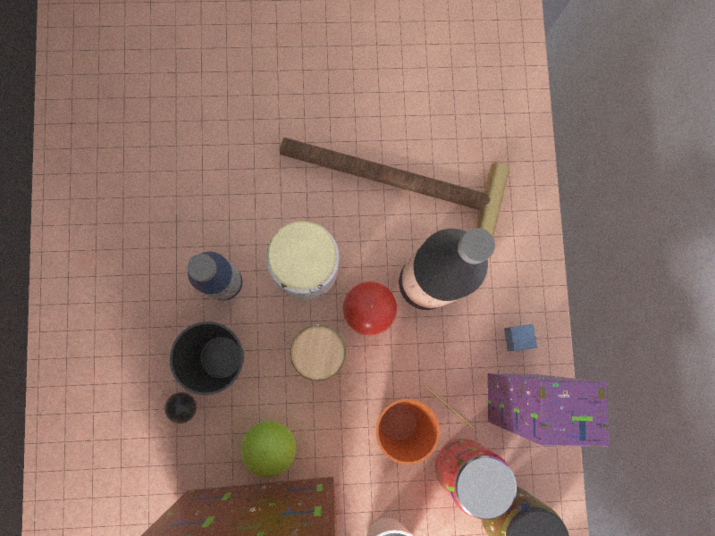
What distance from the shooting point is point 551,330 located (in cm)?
84.6

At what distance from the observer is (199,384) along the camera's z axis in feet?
2.46

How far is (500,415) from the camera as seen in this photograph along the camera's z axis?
76.4 cm

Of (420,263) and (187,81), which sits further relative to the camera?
(187,81)

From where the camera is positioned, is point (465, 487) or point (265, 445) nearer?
point (465, 487)

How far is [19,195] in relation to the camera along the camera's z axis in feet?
2.64

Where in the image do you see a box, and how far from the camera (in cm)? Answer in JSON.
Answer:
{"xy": [550, 408], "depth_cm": 62.0}

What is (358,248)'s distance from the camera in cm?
85.0

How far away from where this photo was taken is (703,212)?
106.5 centimetres

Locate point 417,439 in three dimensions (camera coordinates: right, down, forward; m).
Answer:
(0.076, 0.217, 0.782)

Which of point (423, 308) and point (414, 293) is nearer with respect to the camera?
point (414, 293)

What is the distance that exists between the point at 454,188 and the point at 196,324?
0.38 m

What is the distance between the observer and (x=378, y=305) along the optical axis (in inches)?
30.53

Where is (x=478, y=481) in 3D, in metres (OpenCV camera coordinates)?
(0.136, 0.240, 0.692)

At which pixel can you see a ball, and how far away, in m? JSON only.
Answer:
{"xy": [180, 407], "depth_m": 0.772}

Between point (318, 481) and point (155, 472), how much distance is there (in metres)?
0.21

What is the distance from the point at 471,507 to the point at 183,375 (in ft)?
1.20

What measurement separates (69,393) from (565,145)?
4.463 feet

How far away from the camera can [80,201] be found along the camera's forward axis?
2.761ft

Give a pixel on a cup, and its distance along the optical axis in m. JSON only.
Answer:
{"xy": [407, 431], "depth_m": 0.815}

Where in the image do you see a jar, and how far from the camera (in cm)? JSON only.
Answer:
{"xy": [303, 260], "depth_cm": 72.3}
